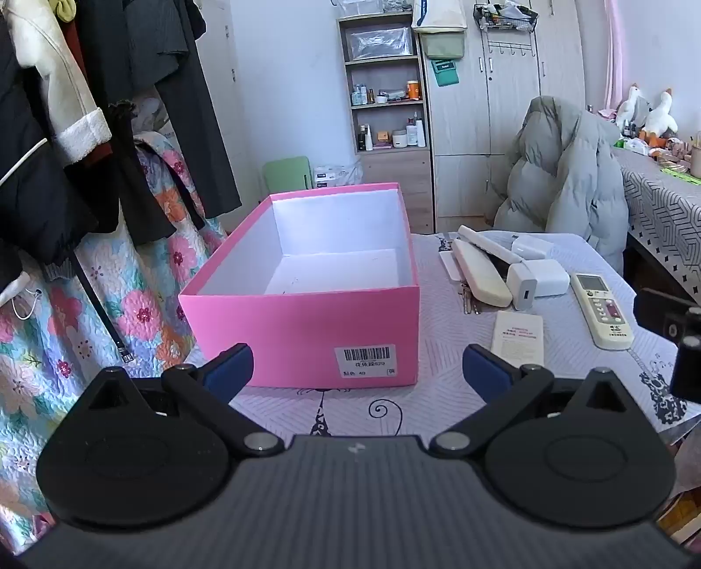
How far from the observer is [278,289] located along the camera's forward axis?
45.5cm

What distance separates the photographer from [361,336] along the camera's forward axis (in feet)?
0.82

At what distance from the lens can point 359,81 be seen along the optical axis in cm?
201.0

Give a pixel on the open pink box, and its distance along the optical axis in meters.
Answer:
[302, 324], 0.248 meters

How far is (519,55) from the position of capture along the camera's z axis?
1.51 meters

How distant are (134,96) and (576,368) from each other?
1.28m

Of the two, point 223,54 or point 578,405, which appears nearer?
point 578,405

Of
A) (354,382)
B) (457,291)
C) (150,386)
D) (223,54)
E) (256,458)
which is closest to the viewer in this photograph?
(256,458)

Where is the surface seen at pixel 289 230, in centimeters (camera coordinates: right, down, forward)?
(-10.0, -6.3, 51.5)

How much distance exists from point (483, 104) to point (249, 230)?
191.9 centimetres

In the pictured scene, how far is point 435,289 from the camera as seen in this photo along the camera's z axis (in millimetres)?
409

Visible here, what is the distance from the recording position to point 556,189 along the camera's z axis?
0.82 m

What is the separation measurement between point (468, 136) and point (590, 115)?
1.26m

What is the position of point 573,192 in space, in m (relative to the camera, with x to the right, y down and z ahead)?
(0.606, -0.211, 0.726)

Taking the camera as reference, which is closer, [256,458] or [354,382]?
[256,458]

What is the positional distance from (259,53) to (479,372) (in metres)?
2.64

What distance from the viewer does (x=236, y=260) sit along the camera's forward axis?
0.37 m

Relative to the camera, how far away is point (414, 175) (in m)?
2.08
